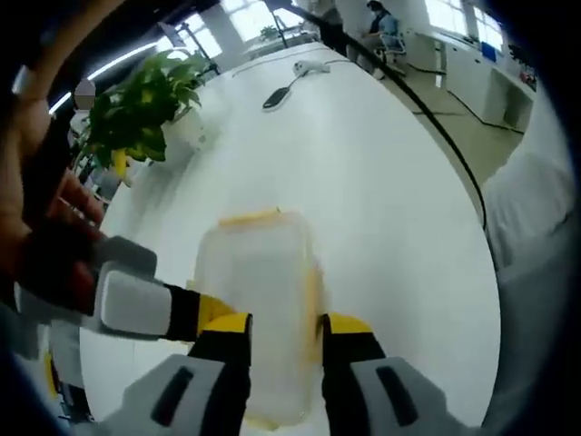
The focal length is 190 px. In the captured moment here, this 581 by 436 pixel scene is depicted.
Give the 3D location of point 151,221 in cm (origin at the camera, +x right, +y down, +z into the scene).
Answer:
(-32.2, -0.9, 37.1)

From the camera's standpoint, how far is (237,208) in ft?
0.934

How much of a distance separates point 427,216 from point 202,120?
71.6 centimetres

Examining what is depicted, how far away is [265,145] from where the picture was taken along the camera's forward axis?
341mm

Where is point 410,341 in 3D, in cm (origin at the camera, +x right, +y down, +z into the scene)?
(11.9, 11.3, 13.1)

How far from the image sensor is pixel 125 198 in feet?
1.795

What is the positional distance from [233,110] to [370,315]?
0.618m

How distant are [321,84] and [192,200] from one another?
1.472 feet

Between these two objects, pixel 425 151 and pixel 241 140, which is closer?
pixel 425 151

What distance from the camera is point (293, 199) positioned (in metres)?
0.257

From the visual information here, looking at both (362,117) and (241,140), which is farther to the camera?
(241,140)

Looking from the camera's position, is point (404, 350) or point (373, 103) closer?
point (404, 350)

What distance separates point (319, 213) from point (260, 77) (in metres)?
0.748

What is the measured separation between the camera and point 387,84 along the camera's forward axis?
5.523 ft

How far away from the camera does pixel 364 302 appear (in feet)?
0.553

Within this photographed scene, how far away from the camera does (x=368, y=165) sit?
24.3cm

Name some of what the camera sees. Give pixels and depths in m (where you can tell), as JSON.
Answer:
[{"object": "clear plastic container", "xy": [263, 290]}, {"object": "white table", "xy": [390, 191], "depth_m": 0.214}, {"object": "dark cable", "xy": [444, 133]}, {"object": "potted plant", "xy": [137, 113]}, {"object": "yellow latch", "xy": [250, 218]}]

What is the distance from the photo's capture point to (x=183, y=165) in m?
0.433
